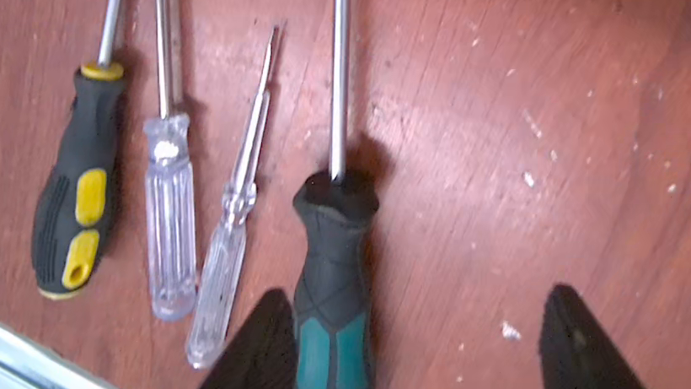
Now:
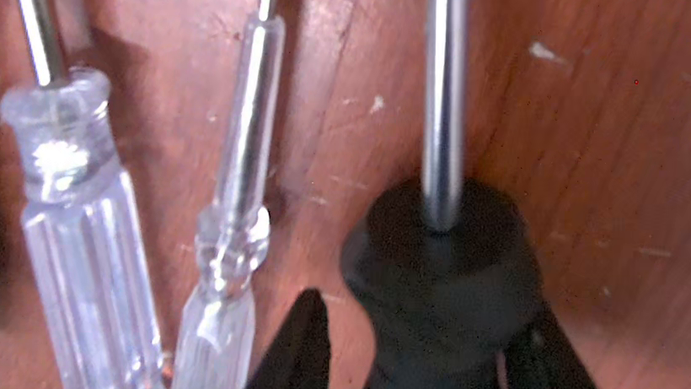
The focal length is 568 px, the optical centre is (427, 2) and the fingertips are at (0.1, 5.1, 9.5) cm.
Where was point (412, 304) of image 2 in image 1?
[326, 208]
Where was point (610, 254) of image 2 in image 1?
[412, 211]
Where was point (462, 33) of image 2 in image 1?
[342, 101]
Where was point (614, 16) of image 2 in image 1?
[406, 97]
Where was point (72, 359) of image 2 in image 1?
[156, 257]
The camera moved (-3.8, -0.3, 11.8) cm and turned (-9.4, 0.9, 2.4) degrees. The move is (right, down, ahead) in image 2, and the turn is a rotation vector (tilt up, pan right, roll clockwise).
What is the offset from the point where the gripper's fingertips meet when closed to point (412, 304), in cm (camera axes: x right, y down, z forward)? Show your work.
Same point in image 1: (326, 208)
Lens distortion: small
Corrected for the turn = (326, 208) rotated by (9.4, -0.9, -2.4) degrees = (328, 112)
Disparity in y = 112 - 304 = -192 px
Pixels from centre = 112 - 2 = 110 px
Depth = (focal length · move down - pixels from centre · move ahead) / disparity = (568 · (-0.3) - 110 · 11.8) / (-192) = (-170.4 - 1298) / (-192) = -1468.4 / (-192) = 7.6 cm
Right of the camera ≈ -0.2 cm
Down from the camera ≈ 3.8 cm
From the fingertips = (right, down, depth) - fingertips = (-0.2, 3.8, 7.6) - (0.1, 5.1, 9.5) = (-0.3, -1.3, -1.9) cm
Is that point where the fingertips would close? no
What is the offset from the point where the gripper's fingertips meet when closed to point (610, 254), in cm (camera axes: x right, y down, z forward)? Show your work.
Same point in image 1: (412, 211)
Lens distortion: small
Corrected for the turn = (412, 211) rotated by (9.4, -0.9, -2.4) degrees = (410, 111)
Disparity in x = 410 - 610 = -200 px
Pixels from centre = 410 - 427 = -17 px
Depth = (focal length · move right - pixels from centre · move ahead) / disparity = (568 · (-3.8) - (-17) · 11.8) / (-200) = (-2158.4 - (-200.6)) / (-200) = -1957.8 / (-200) = 9.8 cm
Right of the camera ≈ 3.2 cm
Down from the camera ≈ 4.1 cm
From the fingertips = (right, down, depth) - fingertips = (3.2, 4.1, 9.8) - (0.1, 5.1, 9.5) = (3.1, -1.0, 0.3) cm
Is that point where the fingertips would close? maybe
